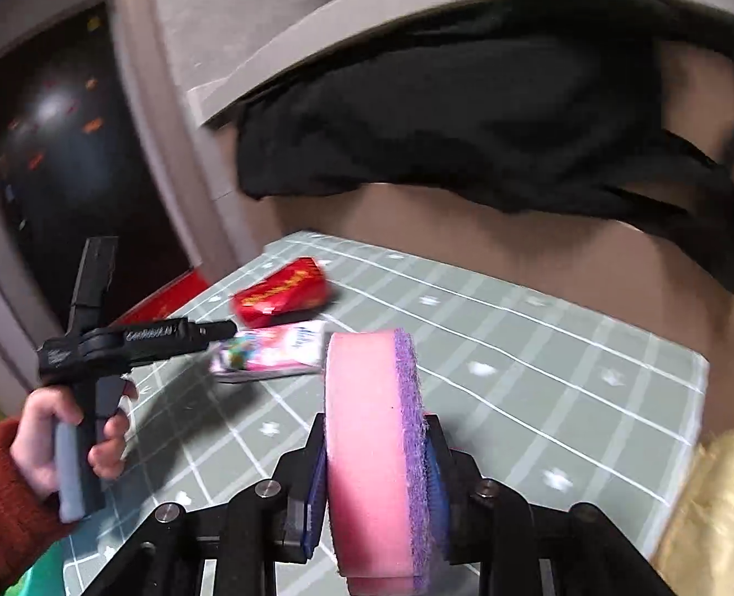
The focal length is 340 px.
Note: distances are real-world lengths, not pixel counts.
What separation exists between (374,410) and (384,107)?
0.31 meters

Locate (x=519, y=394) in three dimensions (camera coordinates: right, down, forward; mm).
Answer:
(112, 68, 224)

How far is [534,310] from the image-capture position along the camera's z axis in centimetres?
29.1

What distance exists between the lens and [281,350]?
11.77 inches

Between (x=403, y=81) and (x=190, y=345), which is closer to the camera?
(x=190, y=345)

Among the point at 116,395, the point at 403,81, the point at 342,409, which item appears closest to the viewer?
the point at 342,409

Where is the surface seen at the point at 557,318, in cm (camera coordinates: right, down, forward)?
(17.2, 1.5, 27.4)

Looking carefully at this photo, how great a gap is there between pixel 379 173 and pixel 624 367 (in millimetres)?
340

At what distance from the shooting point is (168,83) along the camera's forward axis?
1.939 feet

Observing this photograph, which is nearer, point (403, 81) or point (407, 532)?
point (407, 532)

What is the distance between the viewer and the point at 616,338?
0.23m

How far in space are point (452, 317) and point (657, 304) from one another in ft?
0.65

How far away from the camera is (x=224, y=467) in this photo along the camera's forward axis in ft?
0.75

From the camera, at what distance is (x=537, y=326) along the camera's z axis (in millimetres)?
274

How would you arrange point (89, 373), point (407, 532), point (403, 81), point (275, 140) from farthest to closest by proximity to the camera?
1. point (275, 140)
2. point (403, 81)
3. point (89, 373)
4. point (407, 532)

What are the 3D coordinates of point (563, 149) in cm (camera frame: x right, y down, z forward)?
(14.7, -11.8, 21.0)

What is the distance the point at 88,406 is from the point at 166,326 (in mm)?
92

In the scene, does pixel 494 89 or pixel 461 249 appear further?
pixel 461 249

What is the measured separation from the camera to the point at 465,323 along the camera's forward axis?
0.30 m

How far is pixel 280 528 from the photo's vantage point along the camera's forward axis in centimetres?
6.2

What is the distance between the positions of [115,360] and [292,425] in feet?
0.48

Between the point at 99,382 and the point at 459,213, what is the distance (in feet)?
1.22

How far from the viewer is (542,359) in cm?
24.4
